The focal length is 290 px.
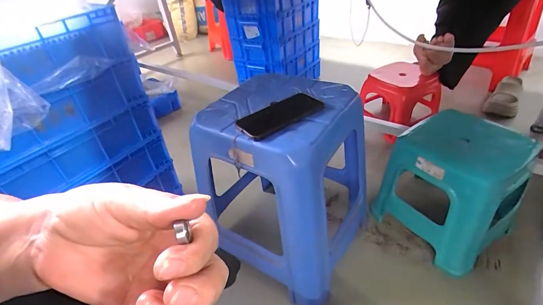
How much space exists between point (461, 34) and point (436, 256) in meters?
0.798

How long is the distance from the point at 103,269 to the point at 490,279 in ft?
2.701

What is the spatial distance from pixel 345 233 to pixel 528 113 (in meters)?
1.068

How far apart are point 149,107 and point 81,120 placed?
0.554 feet

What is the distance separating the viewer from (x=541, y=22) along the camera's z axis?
1234mm

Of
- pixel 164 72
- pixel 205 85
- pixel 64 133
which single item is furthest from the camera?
pixel 164 72

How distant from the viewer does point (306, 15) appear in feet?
4.477

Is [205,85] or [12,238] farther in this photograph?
[205,85]

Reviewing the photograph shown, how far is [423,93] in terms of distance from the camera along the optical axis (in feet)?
3.457

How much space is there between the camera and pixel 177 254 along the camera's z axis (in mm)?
147

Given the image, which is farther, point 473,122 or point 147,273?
point 473,122

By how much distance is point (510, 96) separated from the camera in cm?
105.5

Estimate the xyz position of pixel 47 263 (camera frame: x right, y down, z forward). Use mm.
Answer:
(-137, 68, 177)

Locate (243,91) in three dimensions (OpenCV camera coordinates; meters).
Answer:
(-0.065, -0.144, 0.678)

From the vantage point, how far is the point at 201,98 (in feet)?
5.195

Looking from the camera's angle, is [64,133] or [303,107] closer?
[303,107]

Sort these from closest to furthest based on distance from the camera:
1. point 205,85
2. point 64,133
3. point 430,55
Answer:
1. point 64,133
2. point 430,55
3. point 205,85

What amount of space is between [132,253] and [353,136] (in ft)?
1.866

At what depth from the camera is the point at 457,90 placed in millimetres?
1303

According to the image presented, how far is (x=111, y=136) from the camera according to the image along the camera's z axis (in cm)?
69.9

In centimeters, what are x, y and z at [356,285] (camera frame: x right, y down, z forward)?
(20.7, 32.5, 70.4)

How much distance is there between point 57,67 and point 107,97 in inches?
4.74

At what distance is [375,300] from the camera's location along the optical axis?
0.660 metres
